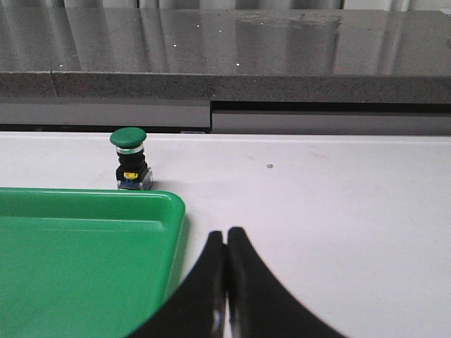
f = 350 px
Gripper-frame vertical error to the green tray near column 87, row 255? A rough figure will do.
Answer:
down by 128 mm
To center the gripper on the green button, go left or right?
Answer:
left
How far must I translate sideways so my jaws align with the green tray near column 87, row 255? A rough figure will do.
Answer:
left by 133 mm
